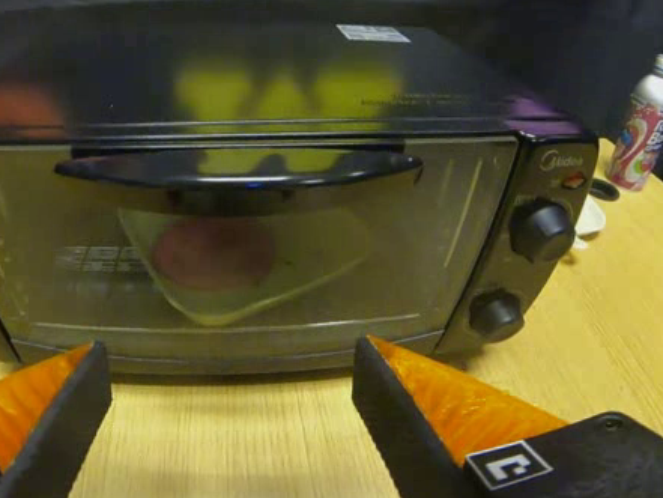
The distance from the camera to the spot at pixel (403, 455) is 11.3 centimeters.
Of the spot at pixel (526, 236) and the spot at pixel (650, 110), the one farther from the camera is the spot at pixel (650, 110).
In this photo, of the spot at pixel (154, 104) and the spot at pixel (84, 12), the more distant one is the spot at pixel (84, 12).
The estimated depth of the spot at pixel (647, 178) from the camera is 49.6 centimeters.
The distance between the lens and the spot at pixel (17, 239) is 17.8 centimeters.
